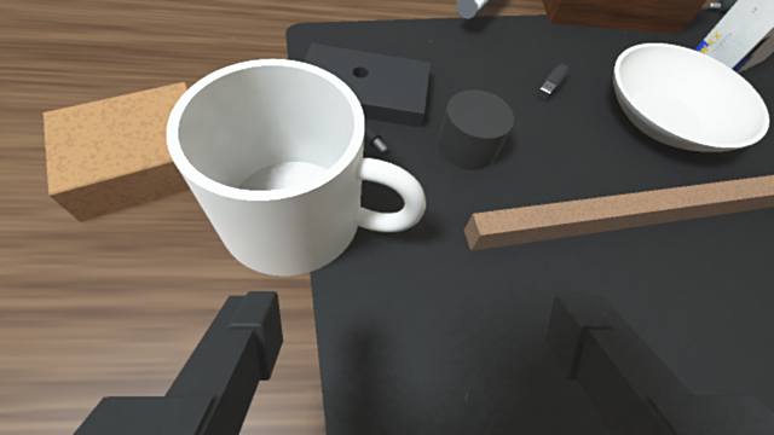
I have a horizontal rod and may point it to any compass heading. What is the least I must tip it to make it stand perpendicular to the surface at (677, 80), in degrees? 49°
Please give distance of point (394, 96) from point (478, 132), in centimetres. 7 cm
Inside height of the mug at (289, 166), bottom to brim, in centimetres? 7 cm
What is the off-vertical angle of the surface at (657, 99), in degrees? 90°
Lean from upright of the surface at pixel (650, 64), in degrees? 42°
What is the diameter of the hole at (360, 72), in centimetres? 1 cm
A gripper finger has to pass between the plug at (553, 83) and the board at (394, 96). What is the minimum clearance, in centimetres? 9 cm
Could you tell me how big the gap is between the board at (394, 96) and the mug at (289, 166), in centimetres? 4 cm
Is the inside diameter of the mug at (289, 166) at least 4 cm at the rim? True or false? True
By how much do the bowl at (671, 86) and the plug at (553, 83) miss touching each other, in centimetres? 3 cm
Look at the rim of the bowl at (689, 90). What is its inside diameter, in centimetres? 10 cm
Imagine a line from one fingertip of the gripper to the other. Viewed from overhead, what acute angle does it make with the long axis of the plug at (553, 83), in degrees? 53°
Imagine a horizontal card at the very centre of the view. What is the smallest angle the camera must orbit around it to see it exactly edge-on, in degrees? 59°
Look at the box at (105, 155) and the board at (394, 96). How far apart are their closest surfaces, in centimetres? 6 cm
